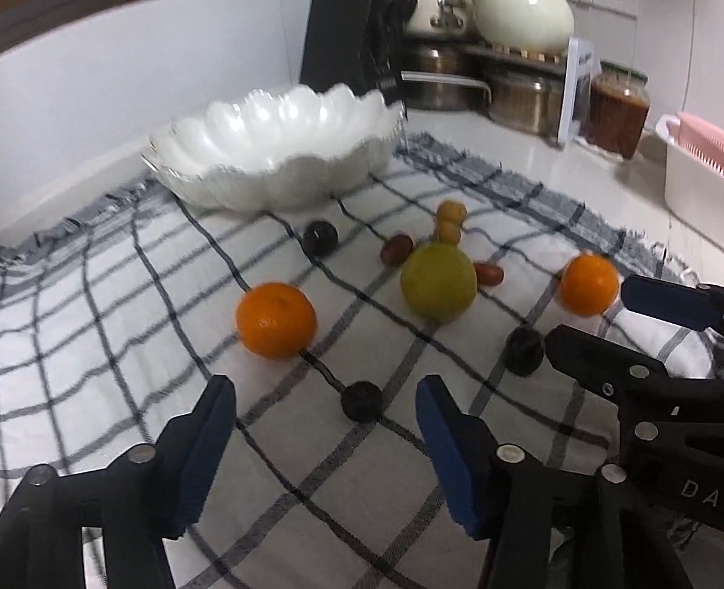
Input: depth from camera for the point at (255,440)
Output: 178 millimetres
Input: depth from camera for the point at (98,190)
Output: 381 millimetres
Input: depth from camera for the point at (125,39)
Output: 316 millimetres
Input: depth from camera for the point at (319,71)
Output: 463 millimetres
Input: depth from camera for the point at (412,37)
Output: 481 millimetres
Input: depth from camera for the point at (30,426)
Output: 165 millimetres
